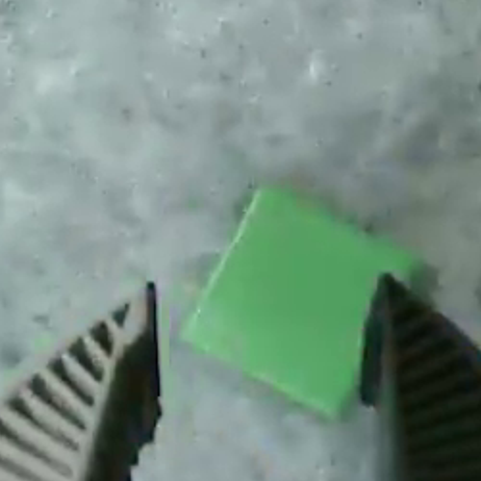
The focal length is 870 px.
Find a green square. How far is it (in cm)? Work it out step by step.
Location: (281, 308)
Opposite edges: (258, 378), (341, 222)
Span in the image = √((341 - 258)² + (378 - 222)²) = 177 px
Real span ≈ 3.1 cm
Distance = focal length · real span / span in the image = 870 · 3.1 / 177 = 15.2 cm
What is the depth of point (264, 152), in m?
0.164
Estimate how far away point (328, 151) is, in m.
0.164
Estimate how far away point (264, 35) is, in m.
0.166
